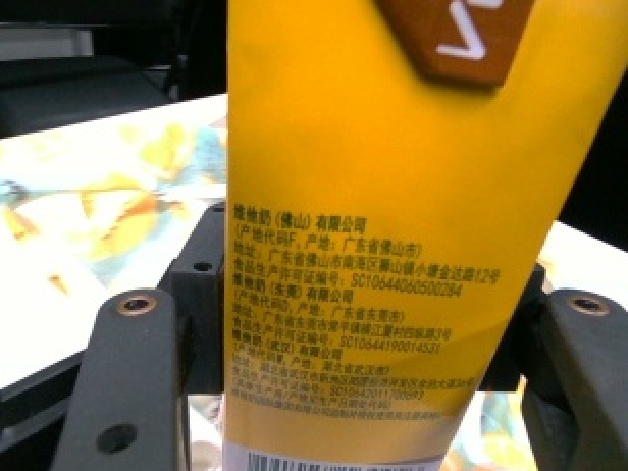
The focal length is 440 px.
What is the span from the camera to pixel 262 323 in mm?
70

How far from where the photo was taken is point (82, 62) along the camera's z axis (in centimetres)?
113.7

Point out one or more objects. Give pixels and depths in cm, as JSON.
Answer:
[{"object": "carton", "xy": [388, 192], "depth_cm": 5.8}]

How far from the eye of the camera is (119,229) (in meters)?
0.200

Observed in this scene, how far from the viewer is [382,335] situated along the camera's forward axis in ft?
0.228

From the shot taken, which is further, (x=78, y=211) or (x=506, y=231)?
(x=78, y=211)

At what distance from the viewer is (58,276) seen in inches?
6.04

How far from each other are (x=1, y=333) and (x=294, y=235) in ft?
0.747

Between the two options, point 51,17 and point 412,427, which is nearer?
point 412,427

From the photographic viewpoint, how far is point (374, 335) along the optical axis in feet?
0.228

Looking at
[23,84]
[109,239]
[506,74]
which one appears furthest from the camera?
[23,84]

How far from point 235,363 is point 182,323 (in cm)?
1.2

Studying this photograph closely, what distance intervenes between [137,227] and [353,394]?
0.522 feet

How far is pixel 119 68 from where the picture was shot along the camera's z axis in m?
1.161

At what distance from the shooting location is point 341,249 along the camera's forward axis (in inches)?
2.45

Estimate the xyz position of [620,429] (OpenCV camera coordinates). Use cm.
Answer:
(3.5, 2.2, 5.1)

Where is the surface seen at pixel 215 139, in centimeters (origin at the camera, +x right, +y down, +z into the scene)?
(-5.3, -5.2, 23.7)

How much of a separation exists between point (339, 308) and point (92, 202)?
148 mm
